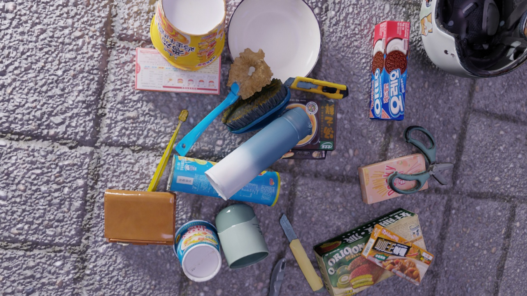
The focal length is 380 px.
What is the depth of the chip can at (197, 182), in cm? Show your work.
Edges: (170, 172), (279, 190)
True size across the line of sight ≈ 21.6 cm
Size in the image = √((279 − 170)² + (190 − 172)²) = 110 px
Distance from the camera = focal length × true size ÷ size in the image = 380 × 21.6 ÷ 110 = 74.6 cm
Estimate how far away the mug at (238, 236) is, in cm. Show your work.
Edges: (229, 205), (250, 265)
True size across the line of sight ≈ 12.5 cm
Size in the image = √((250 − 229)² + (265 − 205)²) = 64 px
Distance from the camera = focal length × true size ÷ size in the image = 380 × 12.5 ÷ 64 = 74.2 cm
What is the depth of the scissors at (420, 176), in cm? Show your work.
Edges: (422, 127), (398, 193)
True size across the line of sight ≈ 15.8 cm
Size in the image = √((422 − 398)² + (193 − 127)²) = 70 px
Distance from the camera = focal length × true size ÷ size in the image = 380 × 15.8 ÷ 70 = 85.8 cm
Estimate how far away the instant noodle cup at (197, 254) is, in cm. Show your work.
Edges: (198, 219), (198, 282)
True size across the line of sight ≈ 11.9 cm
Size in the image = 282 − 219 = 63 px
Distance from the camera = focal length × true size ÷ size in the image = 380 × 11.9 ÷ 63 = 71.8 cm
